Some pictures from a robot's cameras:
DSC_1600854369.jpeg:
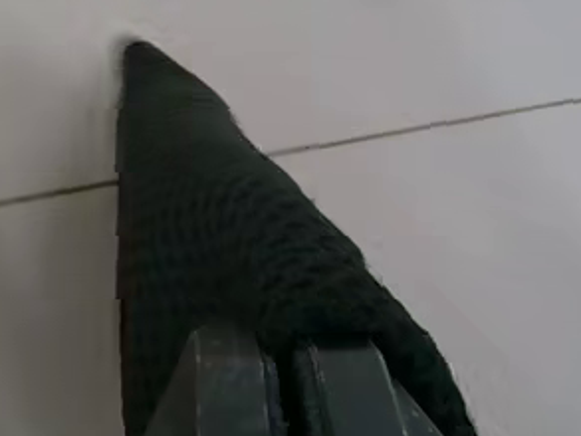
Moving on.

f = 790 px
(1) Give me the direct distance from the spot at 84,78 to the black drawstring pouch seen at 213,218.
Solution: ~5 in
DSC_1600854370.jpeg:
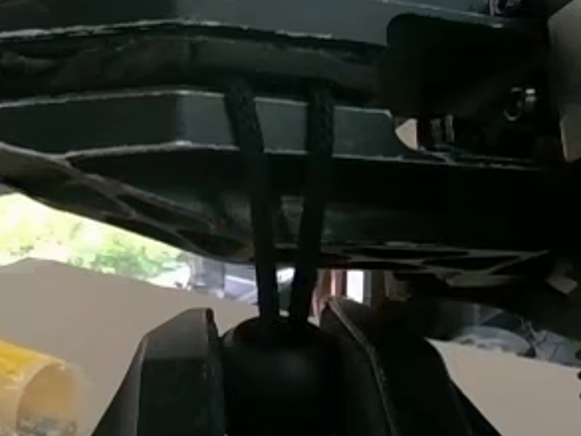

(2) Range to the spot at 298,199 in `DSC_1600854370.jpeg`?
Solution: ~3 in
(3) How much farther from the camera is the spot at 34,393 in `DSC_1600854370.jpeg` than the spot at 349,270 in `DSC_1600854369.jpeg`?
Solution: 14 in
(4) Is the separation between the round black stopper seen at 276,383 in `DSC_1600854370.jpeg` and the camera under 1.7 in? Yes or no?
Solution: No
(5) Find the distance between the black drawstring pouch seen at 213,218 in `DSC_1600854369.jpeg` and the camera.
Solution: ~4 in
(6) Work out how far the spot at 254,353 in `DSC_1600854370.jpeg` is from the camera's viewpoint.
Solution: ~3 in
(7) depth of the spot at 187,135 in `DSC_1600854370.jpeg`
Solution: ~3 in
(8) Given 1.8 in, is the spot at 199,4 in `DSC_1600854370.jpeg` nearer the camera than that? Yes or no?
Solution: No
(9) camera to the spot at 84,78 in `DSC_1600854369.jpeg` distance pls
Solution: ~9 in
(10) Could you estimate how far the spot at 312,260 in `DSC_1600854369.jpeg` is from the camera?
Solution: ~4 in
